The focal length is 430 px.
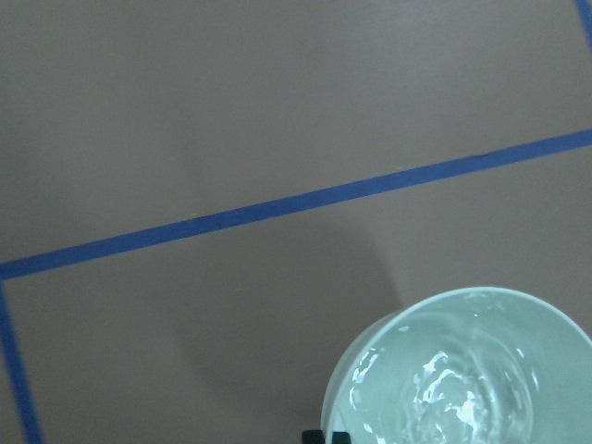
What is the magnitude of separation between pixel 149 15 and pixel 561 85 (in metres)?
0.261

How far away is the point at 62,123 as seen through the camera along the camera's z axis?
25.7 centimetres

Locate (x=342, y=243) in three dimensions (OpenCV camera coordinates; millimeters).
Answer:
(29, 12, 262)

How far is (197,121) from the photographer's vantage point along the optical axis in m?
0.261

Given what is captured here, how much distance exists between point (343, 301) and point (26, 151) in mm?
210

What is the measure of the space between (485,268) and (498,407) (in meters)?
0.081

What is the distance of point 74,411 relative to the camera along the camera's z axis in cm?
25.2

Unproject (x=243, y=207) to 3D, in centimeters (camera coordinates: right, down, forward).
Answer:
(-3.2, -1.0, 26.1)

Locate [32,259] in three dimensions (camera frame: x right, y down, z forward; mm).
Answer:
(-156, 21, 254)

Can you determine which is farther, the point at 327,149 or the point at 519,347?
the point at 327,149

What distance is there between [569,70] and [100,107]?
0.293 m

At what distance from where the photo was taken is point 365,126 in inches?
10.45

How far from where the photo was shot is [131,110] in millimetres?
259

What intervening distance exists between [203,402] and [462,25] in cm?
28.2

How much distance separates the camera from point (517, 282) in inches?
10.46

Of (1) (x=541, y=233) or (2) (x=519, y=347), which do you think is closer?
(2) (x=519, y=347)

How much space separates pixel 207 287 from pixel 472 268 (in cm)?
16.2

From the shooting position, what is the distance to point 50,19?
259mm

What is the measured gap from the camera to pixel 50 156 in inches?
10.08

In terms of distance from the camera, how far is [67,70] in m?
0.258
